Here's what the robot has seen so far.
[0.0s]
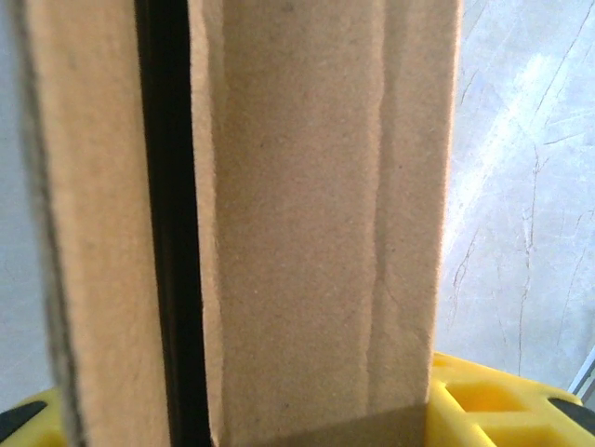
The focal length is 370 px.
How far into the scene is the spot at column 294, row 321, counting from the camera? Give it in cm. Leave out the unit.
5.6

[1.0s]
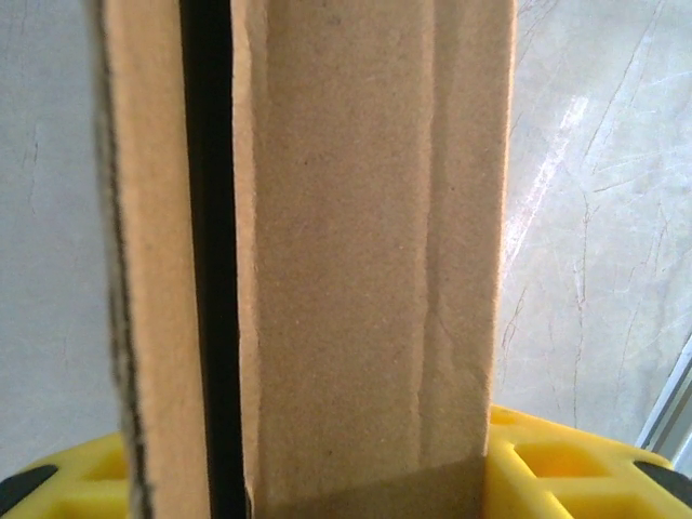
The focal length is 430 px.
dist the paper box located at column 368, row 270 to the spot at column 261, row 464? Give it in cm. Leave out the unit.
3.1

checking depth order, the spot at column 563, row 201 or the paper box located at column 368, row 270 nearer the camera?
paper box located at column 368, row 270

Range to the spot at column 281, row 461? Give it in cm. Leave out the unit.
5.8

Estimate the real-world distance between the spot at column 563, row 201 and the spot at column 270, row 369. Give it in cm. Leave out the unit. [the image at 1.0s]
19.3

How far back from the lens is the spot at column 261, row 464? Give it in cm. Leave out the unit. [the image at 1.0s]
5.9

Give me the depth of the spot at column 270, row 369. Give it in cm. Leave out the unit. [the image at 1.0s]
5.6

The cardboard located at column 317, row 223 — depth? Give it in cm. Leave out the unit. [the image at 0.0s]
5.3

